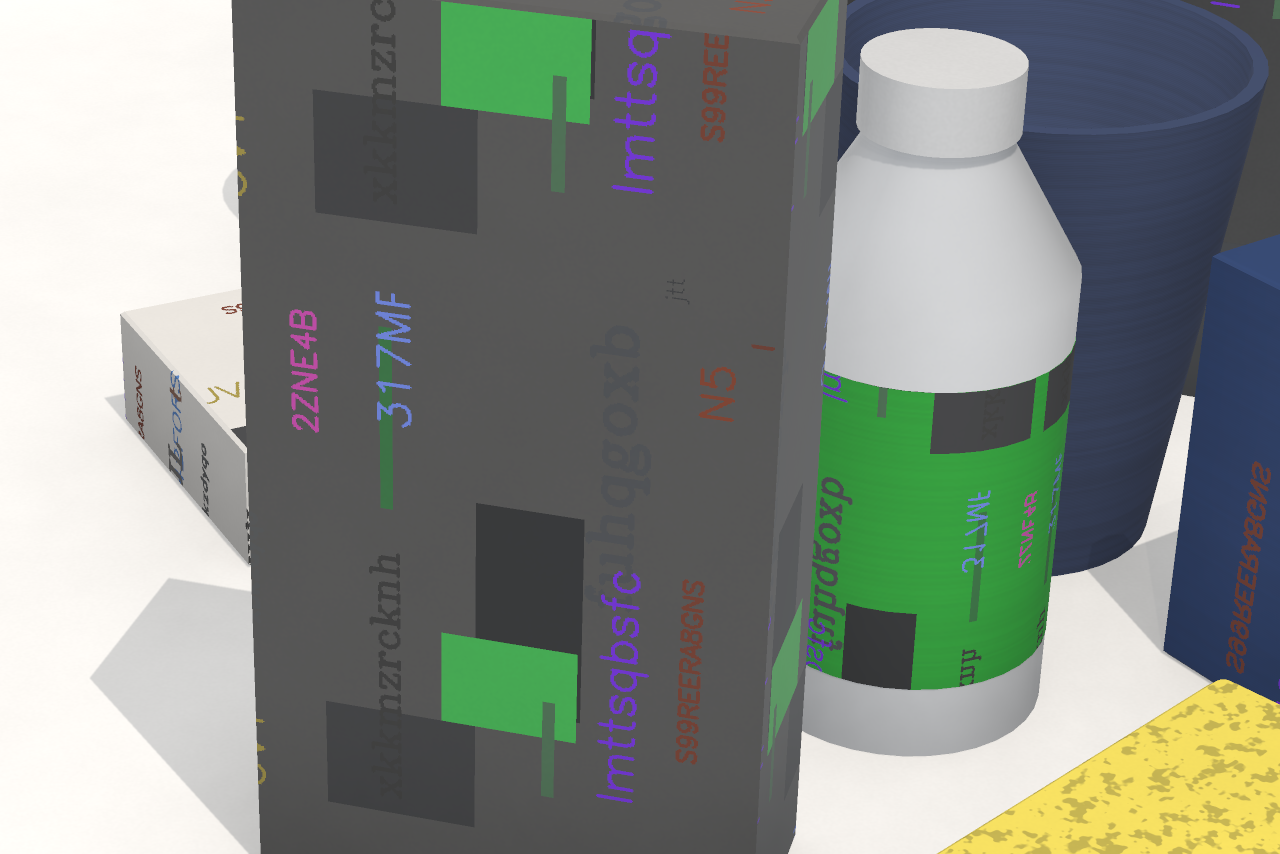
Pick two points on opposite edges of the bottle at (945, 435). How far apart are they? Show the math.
Actual size ≈ 13.6 cm
Endpoints: (926, 755), (971, 32)
Apparent size = √((971 − 926)² + (755 − 32)²) = 724 px
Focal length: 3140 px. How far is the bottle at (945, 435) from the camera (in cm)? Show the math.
Depth = focal length × actual size ÷ apparent size = 3140 × 13.6 ÷ 724 = 59.0 cm
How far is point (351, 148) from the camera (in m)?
0.489
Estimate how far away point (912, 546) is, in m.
0.575
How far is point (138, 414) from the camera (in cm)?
69.7
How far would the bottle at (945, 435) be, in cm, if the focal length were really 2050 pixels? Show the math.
Depth = focal length × actual size ÷ apparent size = 2050 × 13.6 ÷ 724 = 38.5 cm
